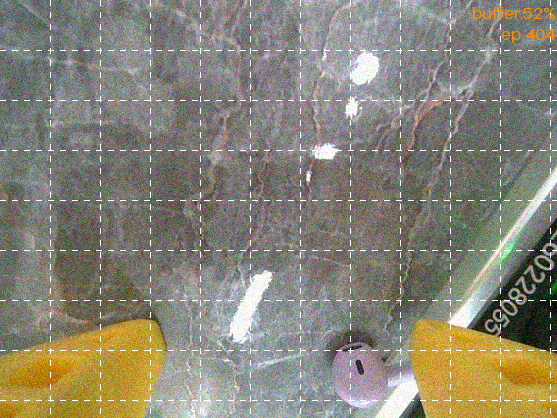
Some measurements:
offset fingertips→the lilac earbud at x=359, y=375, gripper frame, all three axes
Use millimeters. right: 22 mm, then down: 12 mm, then back: 4 mm
